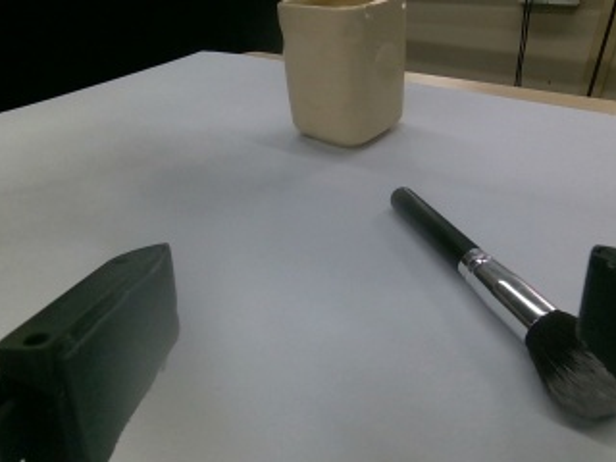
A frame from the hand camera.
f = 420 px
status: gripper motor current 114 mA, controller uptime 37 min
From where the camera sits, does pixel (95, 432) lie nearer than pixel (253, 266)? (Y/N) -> Y
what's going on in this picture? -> a brush with dark bristles lies on a pale tabletop near a tan cup, with dark gripper fingers at the left and right edges.
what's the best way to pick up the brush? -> grip it by the handle so the bristles don't get squashed or bent.
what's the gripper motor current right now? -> the gripper motor current is 114 mA.
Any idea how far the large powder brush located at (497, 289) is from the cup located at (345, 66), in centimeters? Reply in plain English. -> Taking depth into account, the large powder brush located at (497, 289) and the cup located at (345, 66) are 19.9 centimeters apart.
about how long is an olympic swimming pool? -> 50 metres
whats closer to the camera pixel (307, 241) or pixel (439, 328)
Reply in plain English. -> Depth-wise, of pixel (307, 241) and pixel (439, 328), the nearer is pixel (439, 328).
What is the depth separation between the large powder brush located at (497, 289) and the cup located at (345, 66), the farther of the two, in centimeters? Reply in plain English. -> Relative to the camera, the cup located at (345, 66) is deeper than the large powder brush located at (497, 289) by 12.0 centimeters.
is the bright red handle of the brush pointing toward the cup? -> the handle isn't red, it's black, though it does point roughly toward the cup.
